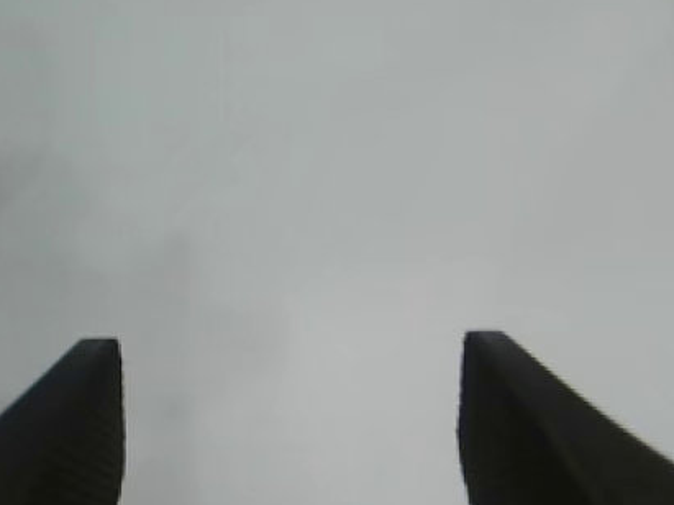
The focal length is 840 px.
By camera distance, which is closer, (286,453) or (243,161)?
(286,453)

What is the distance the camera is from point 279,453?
1.071ft

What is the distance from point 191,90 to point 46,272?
129mm

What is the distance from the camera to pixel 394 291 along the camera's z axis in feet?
1.210

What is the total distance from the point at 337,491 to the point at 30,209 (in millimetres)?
197

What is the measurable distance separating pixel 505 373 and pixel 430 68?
0.364m

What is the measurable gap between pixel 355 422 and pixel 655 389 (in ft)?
0.383

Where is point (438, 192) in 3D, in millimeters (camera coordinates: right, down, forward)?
(48, -28, 401)

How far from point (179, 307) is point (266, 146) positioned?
100mm

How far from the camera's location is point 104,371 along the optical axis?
0.354 feet

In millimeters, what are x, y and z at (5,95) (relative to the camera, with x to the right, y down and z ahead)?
(-179, -84, 439)

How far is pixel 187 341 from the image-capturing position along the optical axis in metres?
0.353

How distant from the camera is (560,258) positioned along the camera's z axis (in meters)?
0.379

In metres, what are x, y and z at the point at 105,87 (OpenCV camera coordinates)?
(-0.125, -0.089, 0.444)

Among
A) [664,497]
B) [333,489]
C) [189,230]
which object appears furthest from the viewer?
[189,230]

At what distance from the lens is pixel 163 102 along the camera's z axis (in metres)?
0.437

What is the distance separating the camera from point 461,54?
1.500 feet

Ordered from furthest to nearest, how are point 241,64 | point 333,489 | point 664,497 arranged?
point 241,64, point 333,489, point 664,497

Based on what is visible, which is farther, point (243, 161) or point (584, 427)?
point (243, 161)

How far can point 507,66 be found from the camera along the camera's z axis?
0.452 m

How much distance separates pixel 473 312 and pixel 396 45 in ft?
0.570

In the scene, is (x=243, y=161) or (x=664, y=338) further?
(x=243, y=161)

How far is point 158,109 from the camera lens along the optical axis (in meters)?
0.433
